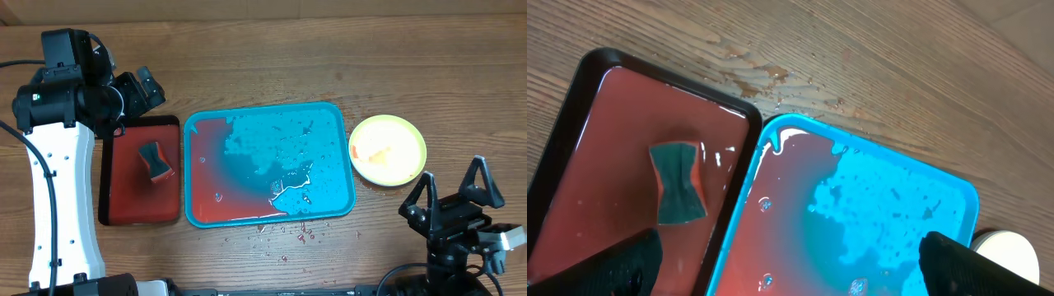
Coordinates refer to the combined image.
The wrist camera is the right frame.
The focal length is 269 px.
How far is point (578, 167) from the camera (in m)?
0.282
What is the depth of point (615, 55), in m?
0.280
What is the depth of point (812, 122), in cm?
35.9
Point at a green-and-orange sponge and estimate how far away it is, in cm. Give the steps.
Position in the image: (677, 182)
Endpoints: (674, 142), (683, 223)
Size in pixels = √((683 − 674)² + (223 − 142)²) = 81 px
Actual size ≈ 9.0 cm
Distance from the camera = focal length × actual size / size in pixels = 269 × 9.0 / 81 = 29.9 cm
